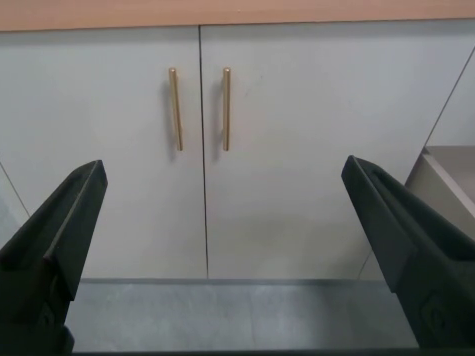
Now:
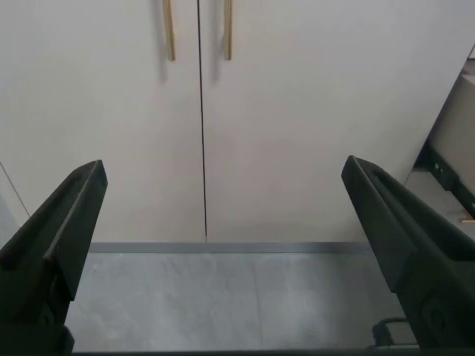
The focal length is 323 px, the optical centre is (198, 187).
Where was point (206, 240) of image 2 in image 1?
[207, 276]
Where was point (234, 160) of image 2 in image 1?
[232, 217]
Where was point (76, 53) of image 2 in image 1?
[99, 140]
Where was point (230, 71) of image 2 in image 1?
[228, 157]
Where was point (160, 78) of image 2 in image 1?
[169, 158]
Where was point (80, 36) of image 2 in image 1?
[103, 128]
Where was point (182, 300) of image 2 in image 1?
[186, 329]
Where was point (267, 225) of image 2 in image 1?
[261, 266]
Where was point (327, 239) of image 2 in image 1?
[314, 277]
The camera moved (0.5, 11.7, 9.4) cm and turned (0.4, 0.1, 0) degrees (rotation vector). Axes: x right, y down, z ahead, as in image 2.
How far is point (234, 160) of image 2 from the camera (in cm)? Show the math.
Same point in image 1: (232, 217)
Lens distortion: small
Without the rotation = (232, 217) rotated by (-0.4, -0.1, 0) degrees = (231, 219)
Parallax in y = 219 − 160 = 59 px
Pixels from centre = 219 − 187 = 32 px
Depth = (focal length × move down − pixels from centre × move ahead) ÷ parallax = (323 × 11.7 − 32 × 9.4) ÷ 59 = (3779.1 − 300.8) ÷ 59 = 3478.3 ÷ 59 = 59.0 cm
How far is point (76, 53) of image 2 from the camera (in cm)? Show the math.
Same point in image 1: (99, 140)
Lens distortion: small
Without the rotation = (99, 140) rotated by (-0.4, -0.1, 0) degrees = (98, 142)
Parallax in y = 142 − 53 = 89 px
Pixels from centre = 142 − 187 = -45 px
Depth = (focal length × move down − pixels from centre × move ahead) ÷ parallax = (323 × 11.7 − (-45) × 9.4) ÷ 89 = (3779.1 − (-423)) ÷ 89 = 4202.1 ÷ 89 = 47.2 cm
